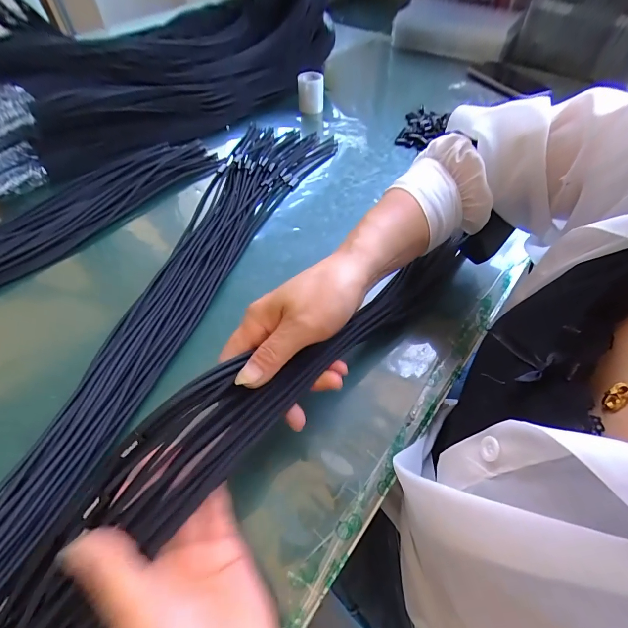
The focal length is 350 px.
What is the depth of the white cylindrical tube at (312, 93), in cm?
60.5
